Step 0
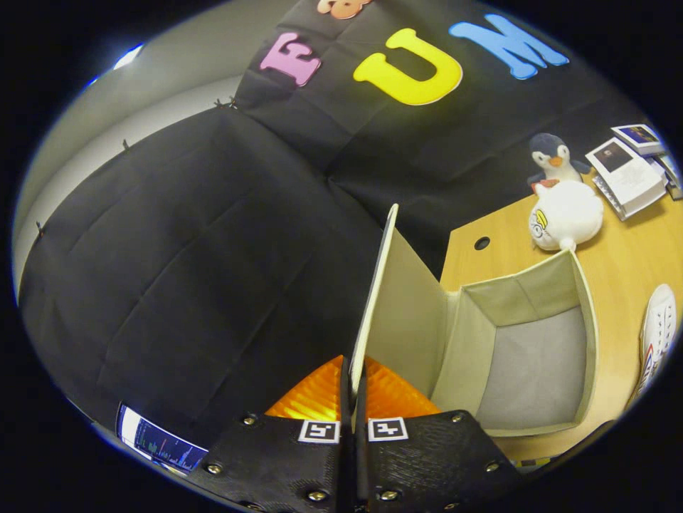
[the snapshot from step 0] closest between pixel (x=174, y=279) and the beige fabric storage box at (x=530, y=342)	beige fabric storage box at (x=530, y=342)
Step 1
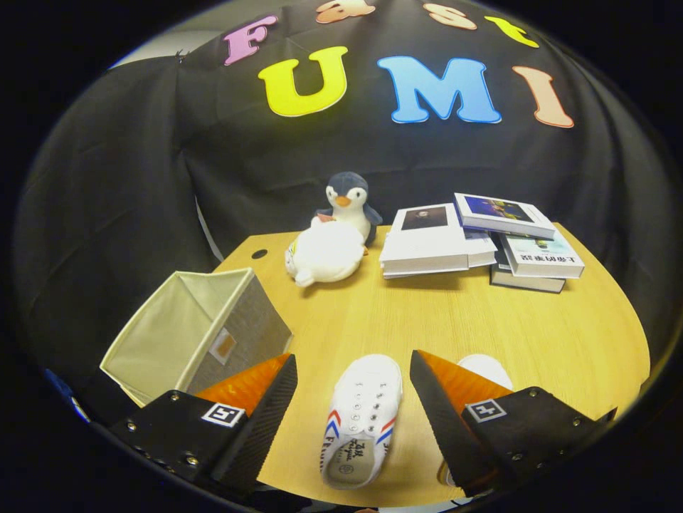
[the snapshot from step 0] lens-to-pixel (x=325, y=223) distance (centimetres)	90
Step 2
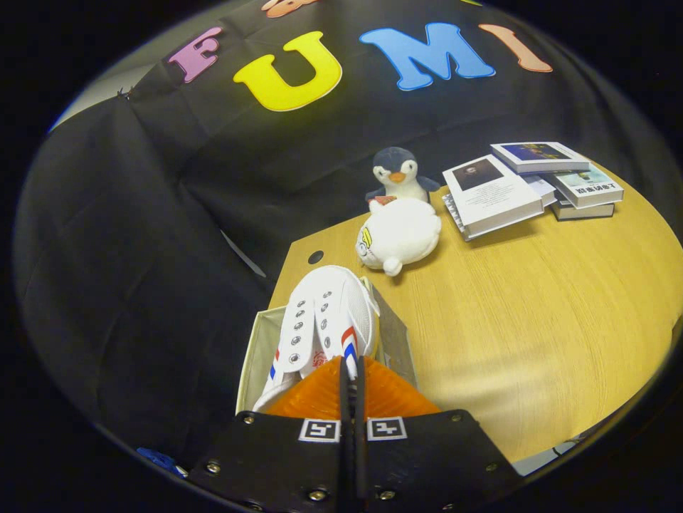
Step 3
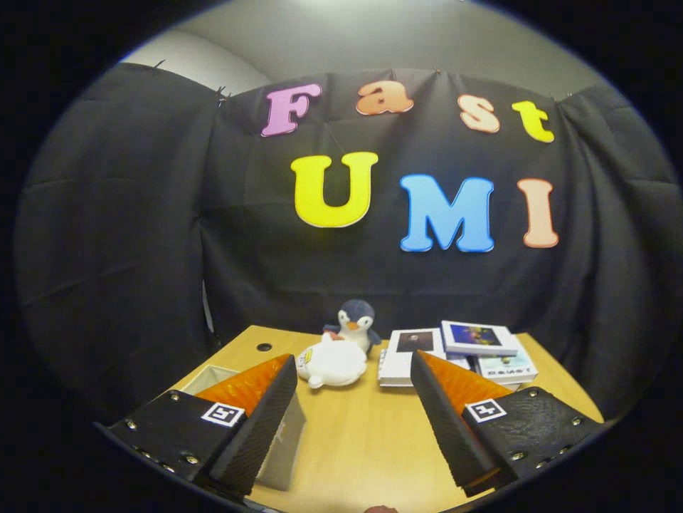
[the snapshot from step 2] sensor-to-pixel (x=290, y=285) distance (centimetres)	65
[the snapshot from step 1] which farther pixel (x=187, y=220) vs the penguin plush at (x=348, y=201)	pixel (x=187, y=220)
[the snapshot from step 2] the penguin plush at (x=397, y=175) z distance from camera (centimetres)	47
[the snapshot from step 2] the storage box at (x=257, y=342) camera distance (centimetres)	30
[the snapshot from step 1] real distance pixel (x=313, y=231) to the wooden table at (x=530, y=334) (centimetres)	47
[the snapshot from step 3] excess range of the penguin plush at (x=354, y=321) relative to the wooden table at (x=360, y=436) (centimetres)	27
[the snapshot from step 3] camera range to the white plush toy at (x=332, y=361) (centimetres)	52
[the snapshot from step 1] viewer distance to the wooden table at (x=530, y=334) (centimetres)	26
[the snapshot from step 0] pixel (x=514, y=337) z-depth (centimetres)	31
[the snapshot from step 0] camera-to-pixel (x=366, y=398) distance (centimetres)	9
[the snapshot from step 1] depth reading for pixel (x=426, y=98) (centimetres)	49
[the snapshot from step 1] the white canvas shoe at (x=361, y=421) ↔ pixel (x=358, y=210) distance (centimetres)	48
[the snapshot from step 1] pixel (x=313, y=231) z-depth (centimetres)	49
